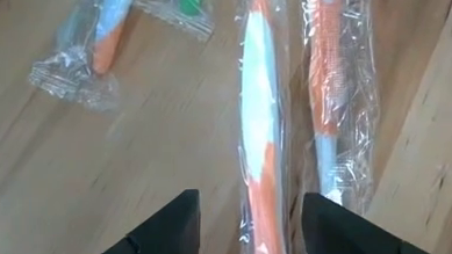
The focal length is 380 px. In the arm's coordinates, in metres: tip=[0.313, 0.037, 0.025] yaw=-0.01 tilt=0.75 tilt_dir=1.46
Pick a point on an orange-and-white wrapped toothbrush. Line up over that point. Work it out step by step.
Orange-and-white wrapped toothbrush: at (263, 158)
Spot straight below the gripper: (242, 227)
Error right in the image ~ 0.007 m
Error up in the image ~ 0.023 m
Image right, in the arm's axes = (cos(yaw), sin(yaw)) = (cos(-0.01), sin(-0.01)) = (1.000, -0.010)
Image up, in the arm's axes = (-sin(yaw), cos(yaw)) = (0.010, 1.000)
Move = error right * image right + error up * image up = 0.007 * (1.000, -0.010) + 0.023 * (0.010, 1.000) = (0.007, 0.023) m
New position = tip + move = (0.313, 0.037) + (0.007, 0.023) = (0.320, 0.060) m
Distance to move = sqrt(0.007**2 + 0.023**2) = 0.024 m
Lined up before moving (within 0.02 m)? 0.024 >= 0.02, so no
